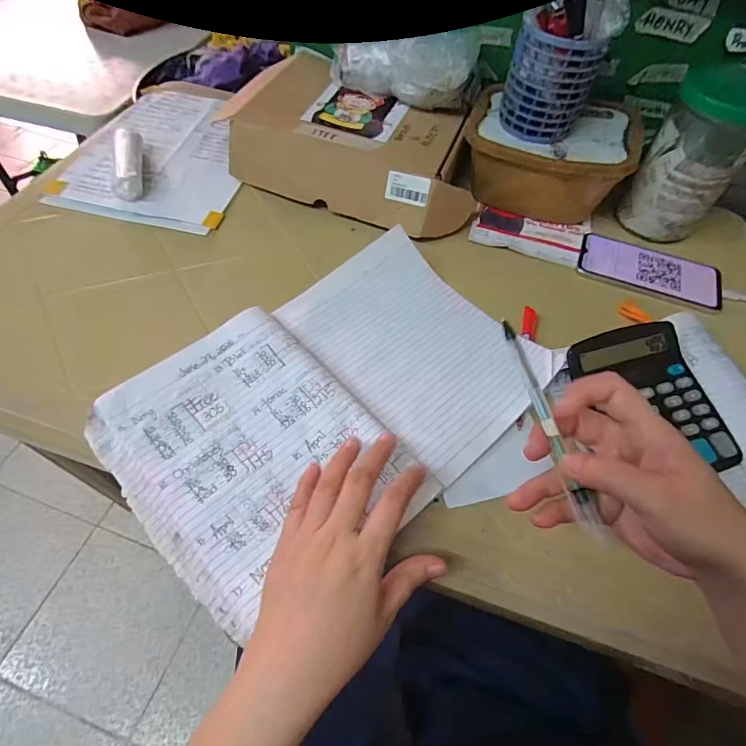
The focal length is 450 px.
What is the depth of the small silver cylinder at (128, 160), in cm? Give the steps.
Endpoints: (128, 129), (128, 201)
Physical size: about 9.1 cm
Size in pixels = 201 - 129 = 72 px
Depth = focal length * physical size / size in pixels = 450 * 9.1 / 72 = 56.9 cm
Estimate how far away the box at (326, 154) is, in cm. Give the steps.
Endpoints: (217, 115), (476, 200)
Physical size: about 34.7 cm
Size in pixels = sqrt((476 - 217)^2 + (200 - 115)^2) = 273 px
Depth = focal length * physical size / size in pixels = 450 * 34.7 / 273 = 57.2 cm
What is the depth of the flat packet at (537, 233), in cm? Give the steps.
Endpoints: (475, 218), (582, 246)
Physical size: about 13.9 cm
Size in pixels = sqrt((582 - 475)^2 + (246 - 218)^2) = 111 px
Depth = focal length * physical size / size in pixels = 450 * 13.9 / 111 = 56.4 cm
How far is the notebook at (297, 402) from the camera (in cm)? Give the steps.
Endpoints: (150, 543), (474, 304)
Physical size: about 36.9 cm
Size in pixels = sqrt((474 - 150)^2 + (543 - 304)^2) = 403 px
Depth = focal length * physical size / size in pixels = 450 * 36.9 / 403 = 41.2 cm
